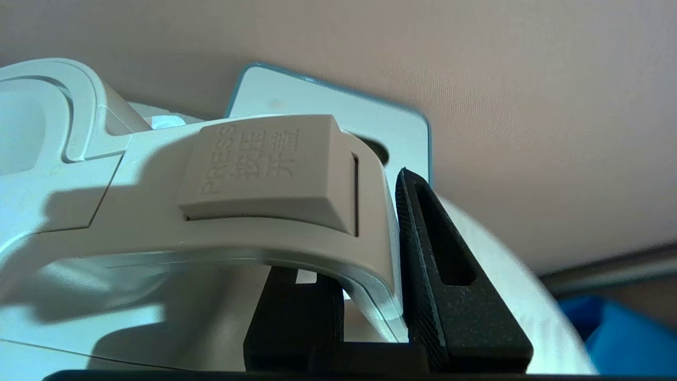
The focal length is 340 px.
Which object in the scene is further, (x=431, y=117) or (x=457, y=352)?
(x=431, y=117)

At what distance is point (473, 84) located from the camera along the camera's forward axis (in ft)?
0.888

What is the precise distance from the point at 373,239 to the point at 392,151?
0.200 m

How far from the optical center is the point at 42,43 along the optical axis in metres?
0.229

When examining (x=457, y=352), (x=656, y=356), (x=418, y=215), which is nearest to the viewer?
(x=457, y=352)

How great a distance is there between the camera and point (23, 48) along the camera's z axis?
0.758 feet

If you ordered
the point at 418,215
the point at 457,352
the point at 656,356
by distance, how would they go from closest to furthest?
the point at 457,352 < the point at 418,215 < the point at 656,356

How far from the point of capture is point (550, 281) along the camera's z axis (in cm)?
70.1

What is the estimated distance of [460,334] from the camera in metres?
0.070

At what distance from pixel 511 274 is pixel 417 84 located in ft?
0.769

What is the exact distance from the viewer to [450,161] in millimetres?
372

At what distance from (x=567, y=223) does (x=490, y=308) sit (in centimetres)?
51.3

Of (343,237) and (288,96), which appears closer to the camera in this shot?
(343,237)

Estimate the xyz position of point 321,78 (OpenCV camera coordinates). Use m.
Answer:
(-0.016, -0.092, 0.272)

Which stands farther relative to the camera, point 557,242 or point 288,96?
point 557,242

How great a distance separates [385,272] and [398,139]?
21.2 cm

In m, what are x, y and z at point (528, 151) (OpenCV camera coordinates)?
(0.191, -0.042, 0.348)

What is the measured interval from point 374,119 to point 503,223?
322mm

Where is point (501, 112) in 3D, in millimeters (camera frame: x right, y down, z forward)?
(140, -70, 298)

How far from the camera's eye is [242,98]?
25.2cm

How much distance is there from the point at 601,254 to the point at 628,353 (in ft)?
0.519

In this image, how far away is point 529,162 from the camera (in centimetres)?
36.3

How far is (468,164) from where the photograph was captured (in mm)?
374
